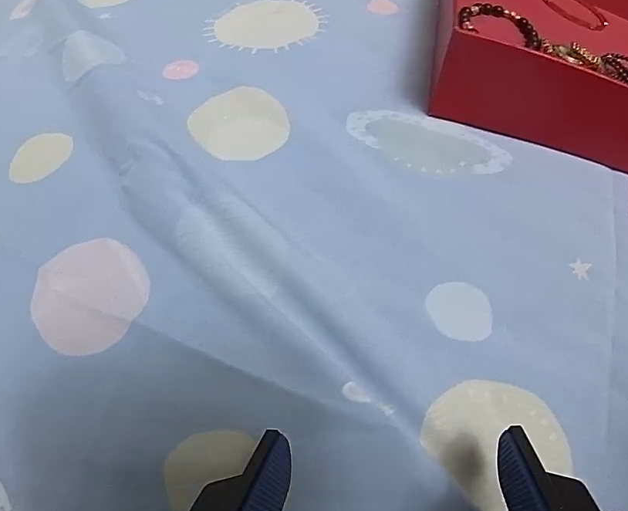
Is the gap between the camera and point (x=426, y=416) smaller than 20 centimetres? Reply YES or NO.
YES
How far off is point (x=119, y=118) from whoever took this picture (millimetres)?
200
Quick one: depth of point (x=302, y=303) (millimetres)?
153
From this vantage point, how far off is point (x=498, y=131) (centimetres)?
20.7
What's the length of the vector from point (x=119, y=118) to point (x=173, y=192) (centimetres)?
5.9
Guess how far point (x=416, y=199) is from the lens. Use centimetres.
18.1
